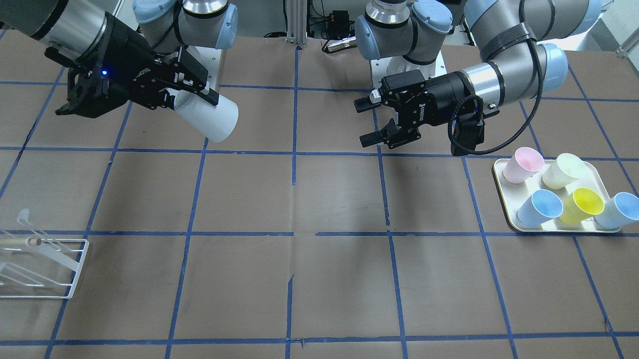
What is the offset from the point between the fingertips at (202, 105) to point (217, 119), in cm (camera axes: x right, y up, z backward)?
2.7, -2.5, 1.0
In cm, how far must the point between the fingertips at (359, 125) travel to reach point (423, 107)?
10.3
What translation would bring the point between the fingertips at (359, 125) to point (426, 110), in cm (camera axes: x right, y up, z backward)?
10.6, 2.2, 0.9
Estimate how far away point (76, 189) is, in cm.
87.8
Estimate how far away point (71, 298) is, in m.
0.749
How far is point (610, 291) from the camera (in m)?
0.818
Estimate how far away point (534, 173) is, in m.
0.932
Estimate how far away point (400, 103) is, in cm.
51.9
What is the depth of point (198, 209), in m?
0.871
